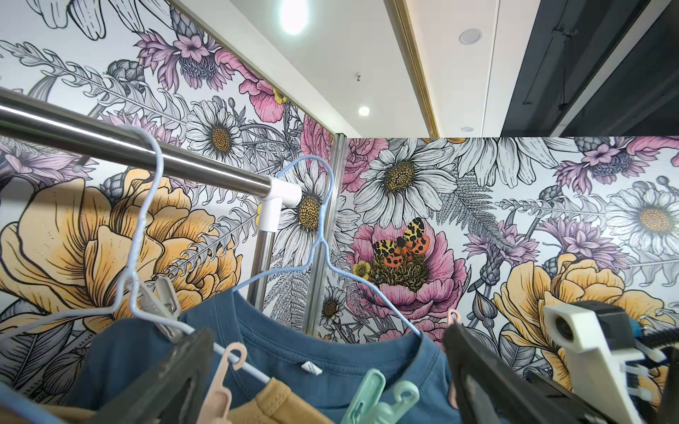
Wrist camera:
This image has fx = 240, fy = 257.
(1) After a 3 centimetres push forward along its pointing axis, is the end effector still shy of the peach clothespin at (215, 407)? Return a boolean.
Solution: false
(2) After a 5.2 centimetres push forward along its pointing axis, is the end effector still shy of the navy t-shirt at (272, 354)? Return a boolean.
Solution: true
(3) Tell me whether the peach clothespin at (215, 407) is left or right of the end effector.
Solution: left
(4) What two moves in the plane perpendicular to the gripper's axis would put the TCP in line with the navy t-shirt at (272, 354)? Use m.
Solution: left by 0.055, down by 0.126
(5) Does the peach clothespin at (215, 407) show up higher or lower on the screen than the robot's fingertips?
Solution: lower
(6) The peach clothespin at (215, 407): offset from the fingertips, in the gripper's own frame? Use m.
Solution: left by 0.073, down by 0.086, forward by 0.018
